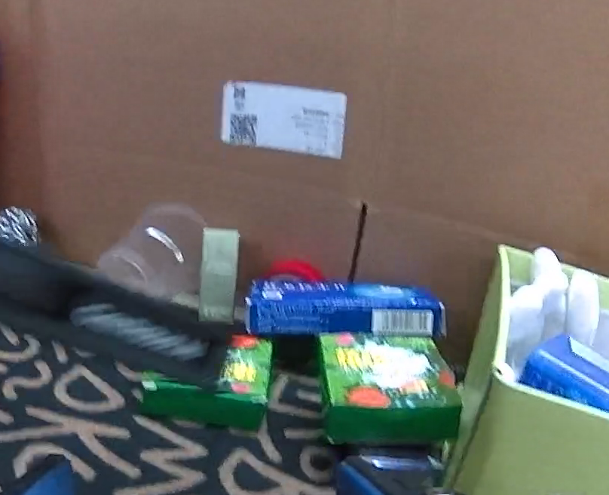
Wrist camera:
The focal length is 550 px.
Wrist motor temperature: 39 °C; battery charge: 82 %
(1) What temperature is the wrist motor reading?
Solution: 39 °C
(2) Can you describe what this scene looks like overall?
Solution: Several small packages, including green and blue boxes, sit on a black cloth with tan lettering in front of a large sheet of brown cardboard. A clear plastic container and a blurry black object are on the left. On the right is an open light green bin with white and blue items inside.
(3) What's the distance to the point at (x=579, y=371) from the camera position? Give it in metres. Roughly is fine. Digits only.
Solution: 0.24
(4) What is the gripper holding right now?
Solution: Nothing that can be seen
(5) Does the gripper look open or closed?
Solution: It looks open
